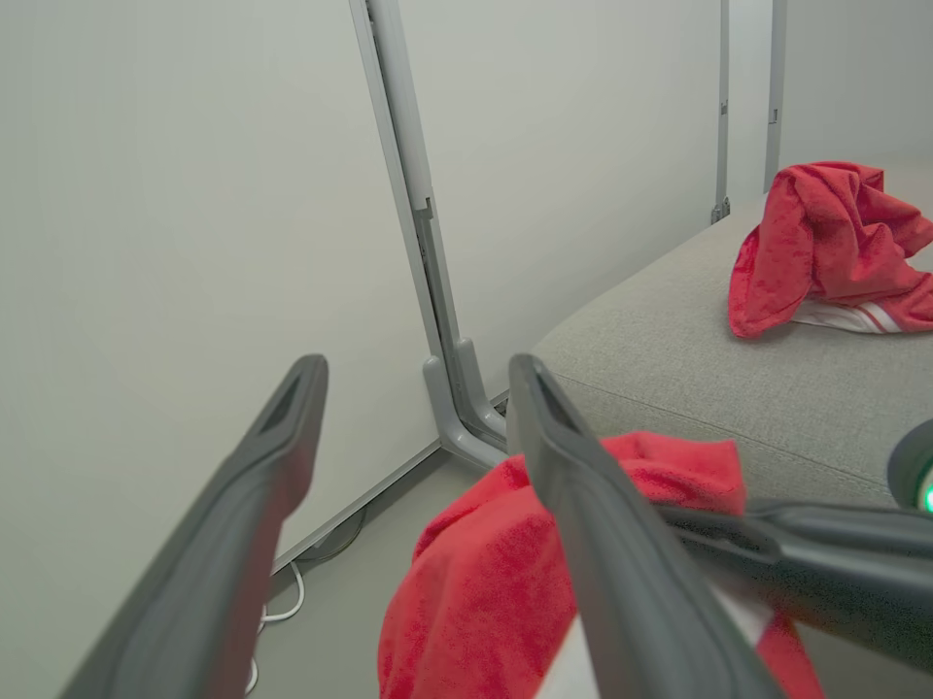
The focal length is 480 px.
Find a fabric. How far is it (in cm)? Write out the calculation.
Location: (822, 270)
Opposite edges: (836, 162), (841, 328)
Size in the image = sqrt((841 - 836)^2 + (328 - 162)^2) = 166 px
True size ≈ 14.8 cm
Distance = focal length * true size / size in the image = 480 * 14.8 / 166 = 42.8 cm
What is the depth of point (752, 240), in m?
0.48
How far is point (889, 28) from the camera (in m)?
0.93
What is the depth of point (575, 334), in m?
0.58
